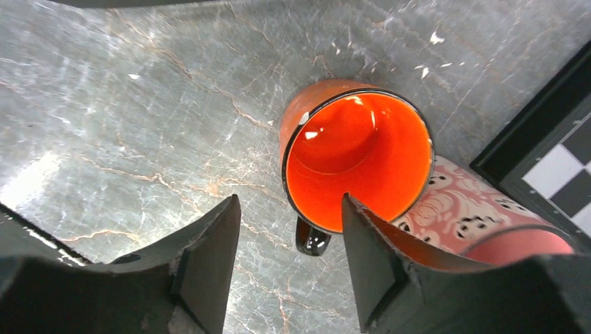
- Left or right: in which direction does the black-and-white checkerboard seen at (x=559, y=175) need to move to be horizontally centred, with the camera kept still?
- Left
- Across the image, toward the black-and-white checkerboard seen at (x=559, y=175), which way does the glossy orange mug need to go? Left or right?
- Right
